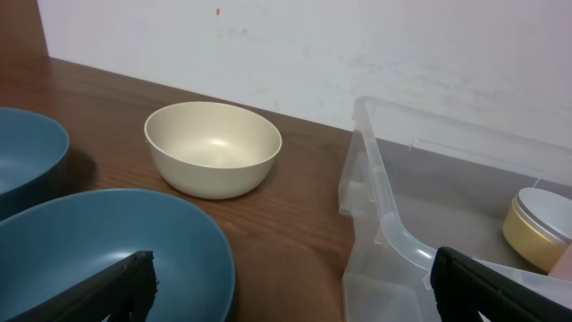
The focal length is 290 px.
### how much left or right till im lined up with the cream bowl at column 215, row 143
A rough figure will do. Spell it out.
Left by four inches.

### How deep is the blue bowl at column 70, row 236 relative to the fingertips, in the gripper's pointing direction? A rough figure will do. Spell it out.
Five inches.

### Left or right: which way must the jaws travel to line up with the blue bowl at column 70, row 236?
Left.

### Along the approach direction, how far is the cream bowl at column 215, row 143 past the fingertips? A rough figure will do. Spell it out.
Thirteen inches.

